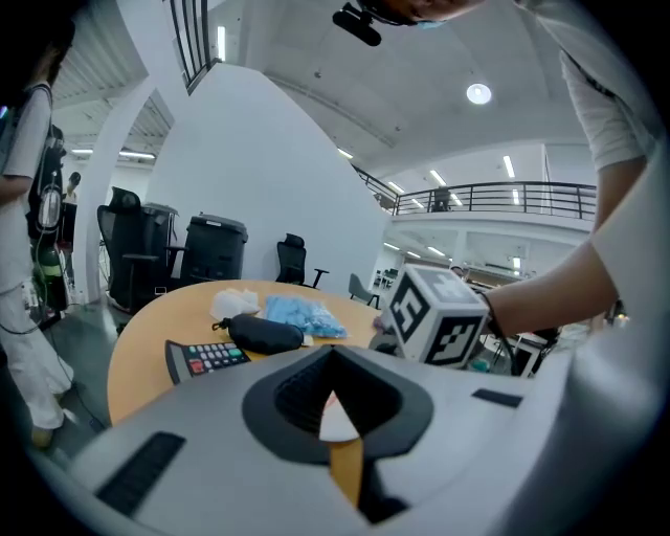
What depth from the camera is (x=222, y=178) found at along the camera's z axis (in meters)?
1.528

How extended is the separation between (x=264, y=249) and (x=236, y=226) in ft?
2.481

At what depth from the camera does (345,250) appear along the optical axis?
112.13 inches

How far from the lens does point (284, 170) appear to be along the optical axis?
75.86 inches

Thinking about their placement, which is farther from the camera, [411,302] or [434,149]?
[434,149]

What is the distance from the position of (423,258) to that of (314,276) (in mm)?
4564

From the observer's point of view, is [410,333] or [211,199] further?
[211,199]

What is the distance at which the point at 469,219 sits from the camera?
2849 mm

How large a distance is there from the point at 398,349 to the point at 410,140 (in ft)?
18.010

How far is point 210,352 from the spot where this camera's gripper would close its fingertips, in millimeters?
263

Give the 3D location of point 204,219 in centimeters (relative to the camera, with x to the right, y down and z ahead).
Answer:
(-110.2, -41.0, 109.3)

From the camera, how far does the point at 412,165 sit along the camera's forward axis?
12.990 feet

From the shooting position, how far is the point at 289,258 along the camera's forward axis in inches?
81.61

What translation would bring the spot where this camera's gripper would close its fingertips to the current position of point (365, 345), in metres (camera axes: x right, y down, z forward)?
(0.089, 0.187, 0.337)

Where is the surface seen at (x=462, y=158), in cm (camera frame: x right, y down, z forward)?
(358.0, -305.1, 316.4)

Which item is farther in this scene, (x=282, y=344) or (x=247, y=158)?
(x=247, y=158)

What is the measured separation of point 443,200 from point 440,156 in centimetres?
130.2

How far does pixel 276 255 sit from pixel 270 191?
2.920 feet

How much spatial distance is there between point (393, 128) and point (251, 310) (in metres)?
5.492

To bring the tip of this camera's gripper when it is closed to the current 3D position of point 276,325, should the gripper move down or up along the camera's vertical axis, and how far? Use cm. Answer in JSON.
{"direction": "down", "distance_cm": 6.9}

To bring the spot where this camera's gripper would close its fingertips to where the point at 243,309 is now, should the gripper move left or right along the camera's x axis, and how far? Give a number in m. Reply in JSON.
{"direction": "left", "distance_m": 0.249}

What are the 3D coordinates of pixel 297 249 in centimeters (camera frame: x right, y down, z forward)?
(-52.1, -25.5, 222.3)

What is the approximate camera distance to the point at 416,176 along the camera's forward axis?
440.8 centimetres

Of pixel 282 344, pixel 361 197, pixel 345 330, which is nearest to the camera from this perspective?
pixel 282 344

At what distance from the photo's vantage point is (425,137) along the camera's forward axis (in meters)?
3.285

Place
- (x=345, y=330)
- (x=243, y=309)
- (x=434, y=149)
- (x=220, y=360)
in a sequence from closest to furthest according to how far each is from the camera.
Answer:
1. (x=220, y=360)
2. (x=243, y=309)
3. (x=345, y=330)
4. (x=434, y=149)

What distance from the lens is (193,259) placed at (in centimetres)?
112.4
